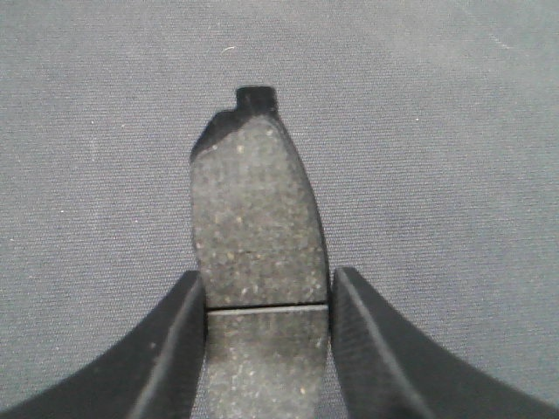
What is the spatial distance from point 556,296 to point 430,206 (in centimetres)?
9.7

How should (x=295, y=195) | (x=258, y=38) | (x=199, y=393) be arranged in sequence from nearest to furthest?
(x=295, y=195), (x=199, y=393), (x=258, y=38)

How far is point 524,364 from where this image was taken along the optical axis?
24.5 cm

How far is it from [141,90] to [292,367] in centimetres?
25.1

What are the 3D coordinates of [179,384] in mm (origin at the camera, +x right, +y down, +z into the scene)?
(-18, 38, 86)

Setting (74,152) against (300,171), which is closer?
(300,171)

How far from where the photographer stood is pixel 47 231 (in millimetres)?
285

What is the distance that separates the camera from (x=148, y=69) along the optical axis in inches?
12.55

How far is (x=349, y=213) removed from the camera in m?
0.30

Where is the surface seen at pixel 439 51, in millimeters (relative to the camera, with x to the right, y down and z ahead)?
(134, -110, 342)

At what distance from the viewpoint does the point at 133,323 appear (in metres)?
0.28

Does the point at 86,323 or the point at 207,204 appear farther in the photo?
the point at 86,323

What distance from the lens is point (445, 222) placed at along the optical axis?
292 mm

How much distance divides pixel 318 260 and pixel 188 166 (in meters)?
0.19

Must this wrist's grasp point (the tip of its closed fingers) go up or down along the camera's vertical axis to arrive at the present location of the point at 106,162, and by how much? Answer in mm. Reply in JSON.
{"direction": "up", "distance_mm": 48}

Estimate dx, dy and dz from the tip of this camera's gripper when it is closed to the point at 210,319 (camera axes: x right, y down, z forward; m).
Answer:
(-0.016, 0.004, -0.008)

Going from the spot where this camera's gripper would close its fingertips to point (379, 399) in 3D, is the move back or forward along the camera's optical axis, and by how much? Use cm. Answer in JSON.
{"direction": "back", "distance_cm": 4.1}

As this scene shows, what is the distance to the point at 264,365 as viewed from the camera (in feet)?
0.38

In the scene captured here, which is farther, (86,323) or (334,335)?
(86,323)

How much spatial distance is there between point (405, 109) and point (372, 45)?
0.06 metres

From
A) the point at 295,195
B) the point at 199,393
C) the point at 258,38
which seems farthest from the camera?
the point at 258,38

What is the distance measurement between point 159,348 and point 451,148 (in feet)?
0.97

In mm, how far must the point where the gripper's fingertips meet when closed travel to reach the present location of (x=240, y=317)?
12

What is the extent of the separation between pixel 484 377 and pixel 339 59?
29.3cm

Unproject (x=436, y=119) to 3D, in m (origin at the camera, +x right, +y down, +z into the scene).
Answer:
(0.126, -0.054, 0.327)

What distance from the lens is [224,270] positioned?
4.37 inches

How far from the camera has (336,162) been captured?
30.3 centimetres
